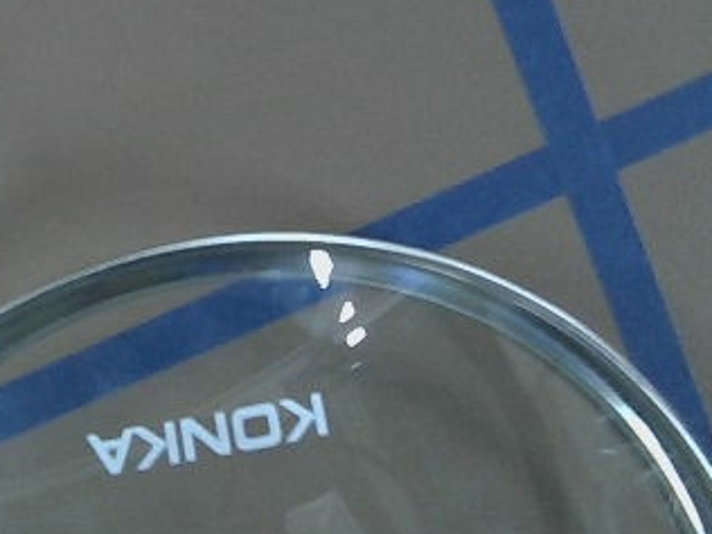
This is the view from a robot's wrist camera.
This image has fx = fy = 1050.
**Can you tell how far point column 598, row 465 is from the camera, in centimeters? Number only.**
20

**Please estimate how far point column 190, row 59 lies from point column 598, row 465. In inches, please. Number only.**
4

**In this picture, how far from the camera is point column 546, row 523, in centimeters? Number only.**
20

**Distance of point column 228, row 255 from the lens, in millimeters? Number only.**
191

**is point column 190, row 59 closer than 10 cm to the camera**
No

